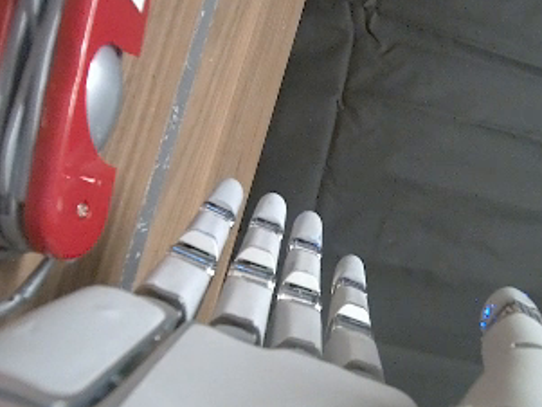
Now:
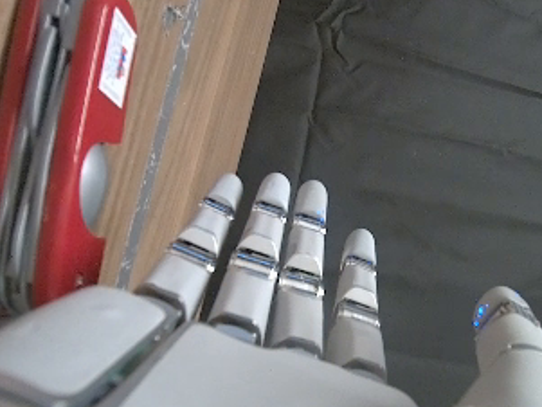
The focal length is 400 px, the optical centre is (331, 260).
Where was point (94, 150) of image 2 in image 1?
[105, 53]
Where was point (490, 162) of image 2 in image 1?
[529, 154]
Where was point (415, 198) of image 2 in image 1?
[447, 189]
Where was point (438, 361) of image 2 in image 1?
[466, 363]
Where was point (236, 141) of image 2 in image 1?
[263, 118]
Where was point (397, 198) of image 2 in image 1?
[427, 188]
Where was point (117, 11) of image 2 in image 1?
out of view
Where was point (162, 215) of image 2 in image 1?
[184, 180]
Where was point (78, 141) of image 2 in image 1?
[86, 36]
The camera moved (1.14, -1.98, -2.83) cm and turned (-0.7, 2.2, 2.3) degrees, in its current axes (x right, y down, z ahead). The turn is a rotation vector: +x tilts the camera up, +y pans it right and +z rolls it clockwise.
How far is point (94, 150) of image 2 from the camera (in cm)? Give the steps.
In image 1: (105, 53)
Lens distortion: small, but non-square pixels can throw off triangulation
Depth ≈ 14.6 cm
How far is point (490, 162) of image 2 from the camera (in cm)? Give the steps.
In image 1: (529, 154)
Lens distortion: small, but non-square pixels can throw off triangulation
Depth ≈ 57.7 cm
